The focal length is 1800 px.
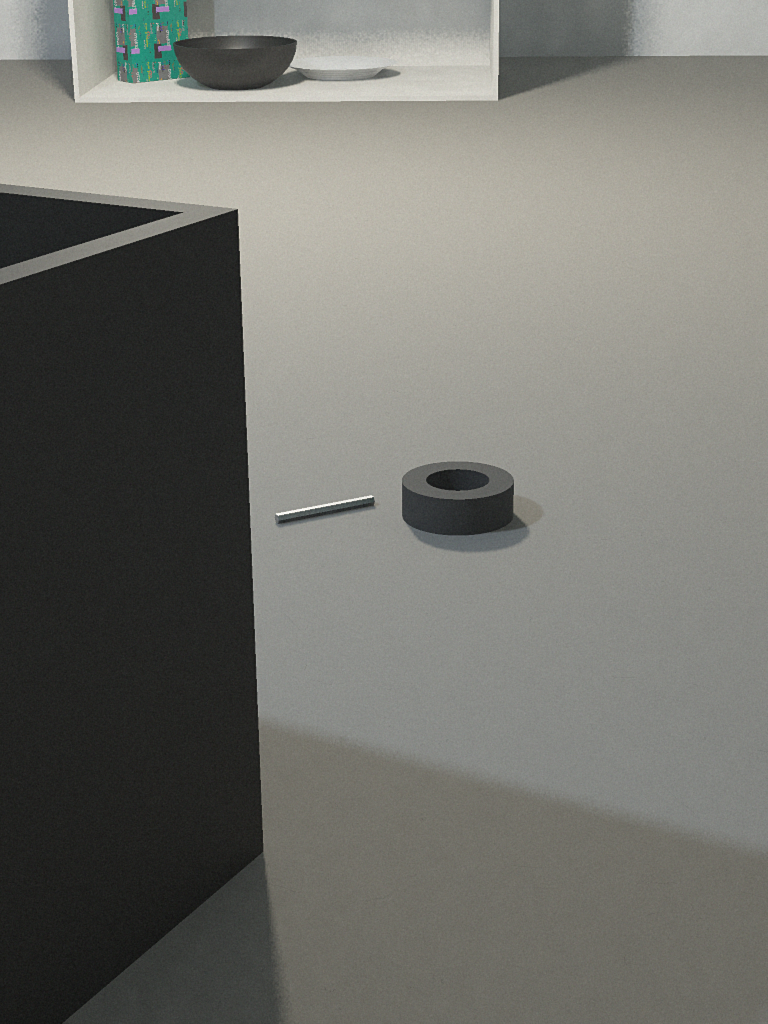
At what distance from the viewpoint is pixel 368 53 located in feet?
8.447

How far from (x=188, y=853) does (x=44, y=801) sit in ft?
0.271

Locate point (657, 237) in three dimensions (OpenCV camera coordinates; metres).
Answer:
(0.231, -0.232, 1.516)

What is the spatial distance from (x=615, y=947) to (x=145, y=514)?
7.81 inches

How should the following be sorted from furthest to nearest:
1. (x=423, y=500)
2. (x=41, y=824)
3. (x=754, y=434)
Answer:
1. (x=754, y=434)
2. (x=423, y=500)
3. (x=41, y=824)

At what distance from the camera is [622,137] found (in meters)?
2.004

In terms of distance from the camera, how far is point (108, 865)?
0.532m

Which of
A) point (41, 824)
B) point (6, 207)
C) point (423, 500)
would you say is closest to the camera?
point (41, 824)

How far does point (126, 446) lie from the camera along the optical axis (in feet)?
1.655

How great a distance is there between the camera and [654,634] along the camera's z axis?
772mm

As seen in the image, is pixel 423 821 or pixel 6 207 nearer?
pixel 6 207

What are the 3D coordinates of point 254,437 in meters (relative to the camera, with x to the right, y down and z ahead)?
(-0.074, -0.043, 1.028)

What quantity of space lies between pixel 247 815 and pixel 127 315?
7.40 inches

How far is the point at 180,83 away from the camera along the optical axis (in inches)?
95.47

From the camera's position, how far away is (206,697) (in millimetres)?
563

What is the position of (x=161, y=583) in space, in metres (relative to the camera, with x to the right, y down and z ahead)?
(-0.066, 0.021, 0.531)

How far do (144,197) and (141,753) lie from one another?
123.6cm

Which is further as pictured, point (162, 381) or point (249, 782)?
point (249, 782)

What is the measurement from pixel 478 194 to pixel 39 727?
4.188ft

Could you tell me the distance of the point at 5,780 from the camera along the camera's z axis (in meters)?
0.482

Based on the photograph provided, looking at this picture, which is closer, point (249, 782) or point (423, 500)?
point (249, 782)

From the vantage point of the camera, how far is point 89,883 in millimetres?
525

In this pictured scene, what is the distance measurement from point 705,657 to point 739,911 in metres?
0.189
